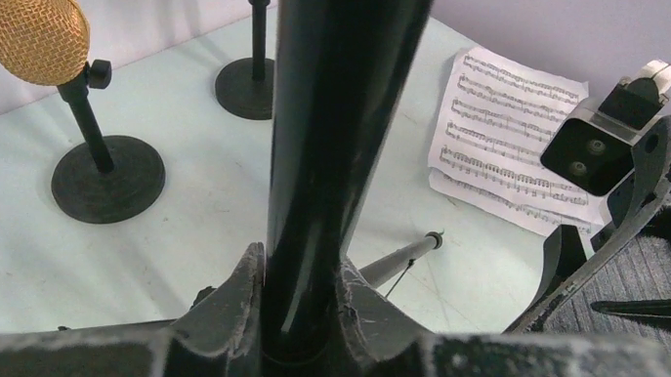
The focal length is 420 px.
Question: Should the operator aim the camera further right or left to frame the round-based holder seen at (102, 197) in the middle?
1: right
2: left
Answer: 2: left

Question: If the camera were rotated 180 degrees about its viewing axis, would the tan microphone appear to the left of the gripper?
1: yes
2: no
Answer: 2: no

